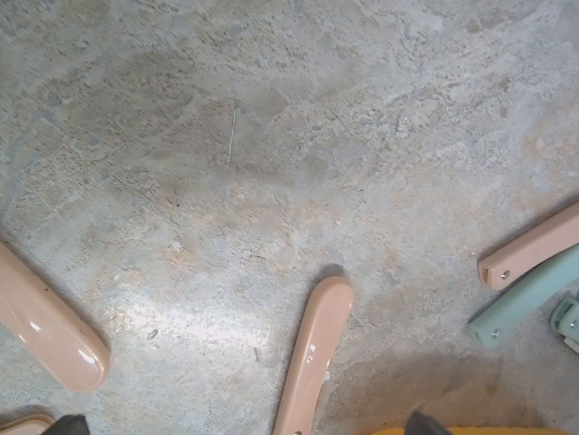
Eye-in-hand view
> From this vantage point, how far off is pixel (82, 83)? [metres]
0.121 m.
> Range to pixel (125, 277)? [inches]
5.6 in.
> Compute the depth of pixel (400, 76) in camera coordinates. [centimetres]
17.1 cm.
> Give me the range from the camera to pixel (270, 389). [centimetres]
18.4 cm.
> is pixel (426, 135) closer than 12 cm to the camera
Nope.
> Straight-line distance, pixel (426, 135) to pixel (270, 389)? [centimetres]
15.0 cm.
